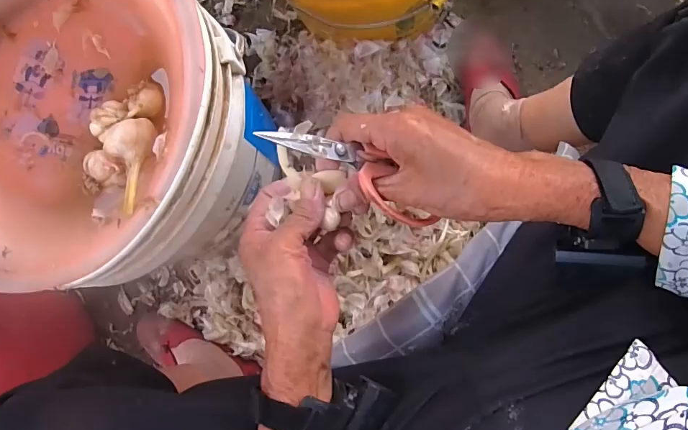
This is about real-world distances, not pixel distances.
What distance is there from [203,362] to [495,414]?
0.44 metres

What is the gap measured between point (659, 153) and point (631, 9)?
36.7 centimetres

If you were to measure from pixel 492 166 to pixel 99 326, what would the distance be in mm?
727

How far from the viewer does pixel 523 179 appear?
0.810 feet

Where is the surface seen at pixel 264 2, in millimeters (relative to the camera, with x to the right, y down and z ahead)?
(-133, -363, 684)

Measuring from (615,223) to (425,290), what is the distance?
0.17 meters

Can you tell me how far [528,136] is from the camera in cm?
47.2

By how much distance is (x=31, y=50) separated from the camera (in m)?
0.34

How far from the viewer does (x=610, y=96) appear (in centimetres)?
33.9

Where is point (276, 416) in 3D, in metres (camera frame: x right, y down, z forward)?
(-0.044, 0.128, 0.262)

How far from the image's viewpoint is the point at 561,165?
25.4 centimetres

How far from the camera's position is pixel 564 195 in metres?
0.24

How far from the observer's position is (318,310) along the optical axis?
0.28m

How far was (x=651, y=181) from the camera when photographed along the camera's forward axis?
0.746ft

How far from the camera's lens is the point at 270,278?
0.28 meters

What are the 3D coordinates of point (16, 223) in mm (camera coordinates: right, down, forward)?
(-312, -5, 340)

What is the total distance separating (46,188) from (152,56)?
0.17m
